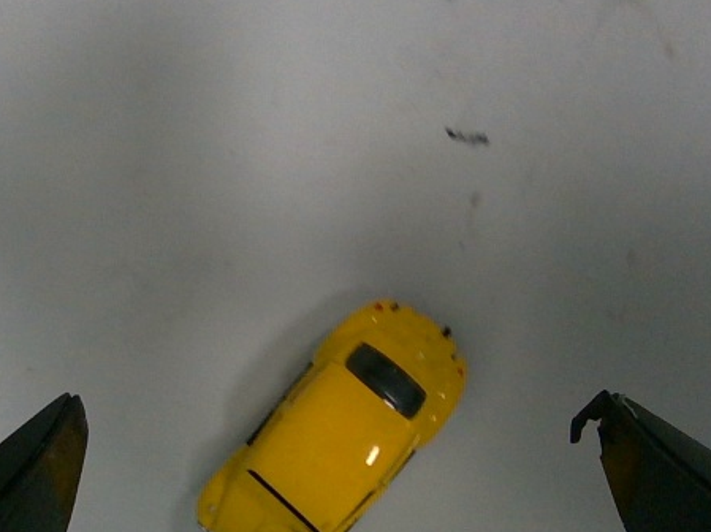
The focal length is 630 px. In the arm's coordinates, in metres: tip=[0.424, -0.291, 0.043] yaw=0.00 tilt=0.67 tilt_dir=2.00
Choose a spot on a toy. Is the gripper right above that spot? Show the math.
Toy: pixel (336, 448)
Spot straight below the gripper: (392, 361)
Gap right in the picture ≈ -0.015 m
Gap up in the picture ≈ -0.025 m
Picture right, in the arm's axes = (cos(yaw), sin(yaw)) = (cos(0.00), sin(0.00)) = (1.000, 0.000)
Picture up, in the arm's axes = (-sin(yaw), cos(yaw)) = (0.000, 1.000)
Move = gap right × picture right + gap up × picture up = -0.015 × (1.000, 0.000) + (-0.025) × (0.000, 1.000) = (-0.015, -0.025) m
New position = tip + move = (0.424, -0.291) + (-0.015, -0.025) = (0.409, -0.316) m
Distance to move = √((-0.015)² + (-0.025)²) = 0.029 m
Lined up (within 0.02 m)? 0.029 ≥ 0.02, so no
